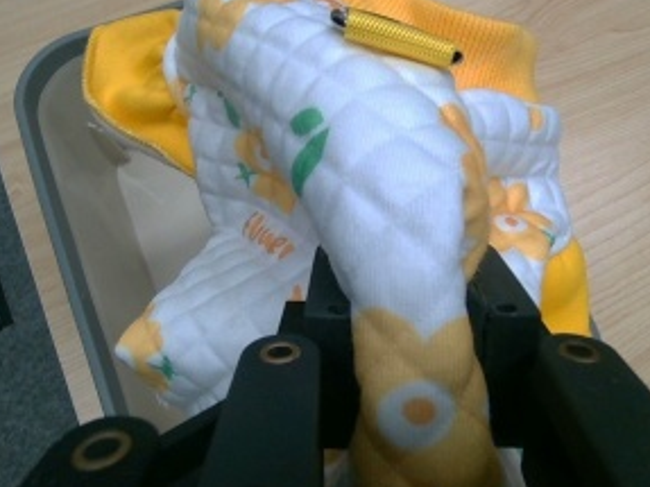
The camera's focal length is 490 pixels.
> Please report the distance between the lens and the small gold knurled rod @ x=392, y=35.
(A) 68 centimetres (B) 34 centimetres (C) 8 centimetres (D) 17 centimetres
(C) 8 centimetres
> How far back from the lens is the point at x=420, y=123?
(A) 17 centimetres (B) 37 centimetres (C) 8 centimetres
(C) 8 centimetres
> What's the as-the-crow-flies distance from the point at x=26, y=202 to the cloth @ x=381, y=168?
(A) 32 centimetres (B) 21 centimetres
(A) 32 centimetres
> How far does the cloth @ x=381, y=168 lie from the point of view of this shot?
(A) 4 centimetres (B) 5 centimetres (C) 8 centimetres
(C) 8 centimetres
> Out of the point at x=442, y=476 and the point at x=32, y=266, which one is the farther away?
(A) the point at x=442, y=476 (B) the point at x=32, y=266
(B) the point at x=32, y=266
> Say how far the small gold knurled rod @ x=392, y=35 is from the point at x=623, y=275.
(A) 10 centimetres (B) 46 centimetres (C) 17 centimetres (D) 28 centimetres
(D) 28 centimetres
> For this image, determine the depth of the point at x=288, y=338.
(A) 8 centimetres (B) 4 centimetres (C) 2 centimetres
(A) 8 centimetres
